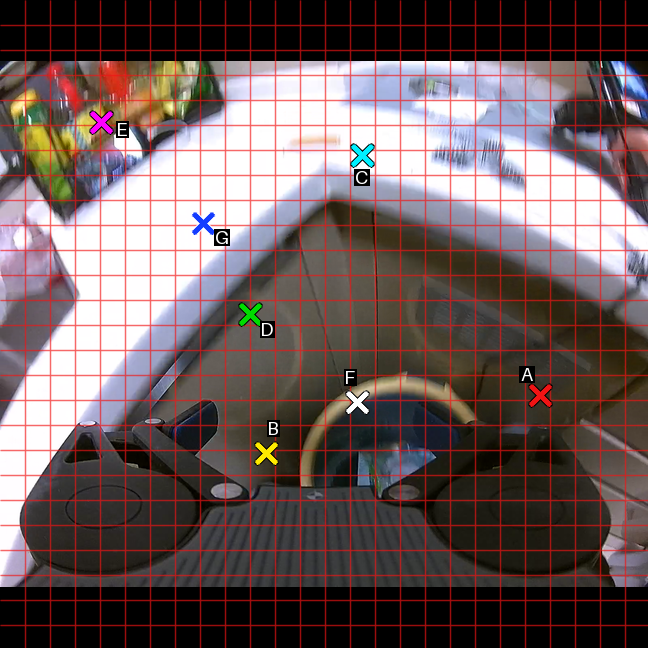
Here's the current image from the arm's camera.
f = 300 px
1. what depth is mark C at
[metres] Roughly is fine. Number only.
0.24
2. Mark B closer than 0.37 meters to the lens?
No.
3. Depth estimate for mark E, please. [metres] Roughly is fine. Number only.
0.33
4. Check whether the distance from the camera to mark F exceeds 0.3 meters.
Yes.
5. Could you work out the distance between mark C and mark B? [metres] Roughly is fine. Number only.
0.44
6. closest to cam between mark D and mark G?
mark G
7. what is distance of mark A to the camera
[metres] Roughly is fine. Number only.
0.33
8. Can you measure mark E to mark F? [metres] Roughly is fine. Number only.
0.69
